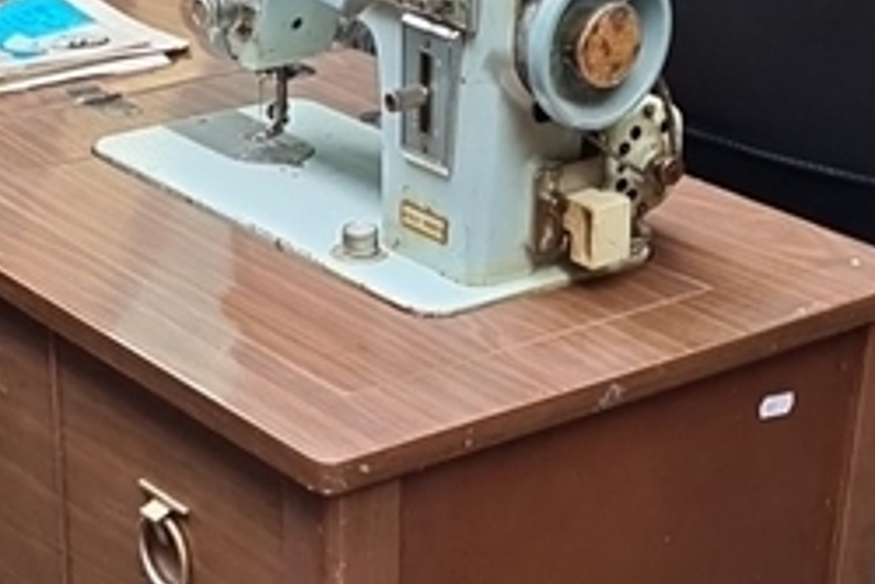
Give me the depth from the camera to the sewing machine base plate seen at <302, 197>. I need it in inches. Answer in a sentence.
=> The z-distance from the camera to the sewing machine base plate seen at <302, 197> is 92 in.
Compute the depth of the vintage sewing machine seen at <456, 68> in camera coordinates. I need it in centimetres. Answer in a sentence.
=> The vintage sewing machine seen at <456, 68> appears at a camera distance of 217 cm.
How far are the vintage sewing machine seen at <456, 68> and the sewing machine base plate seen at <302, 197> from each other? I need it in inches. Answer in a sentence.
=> The direct distance between the vintage sewing machine seen at <456, 68> and the sewing machine base plate seen at <302, 197> works out to 8 in.
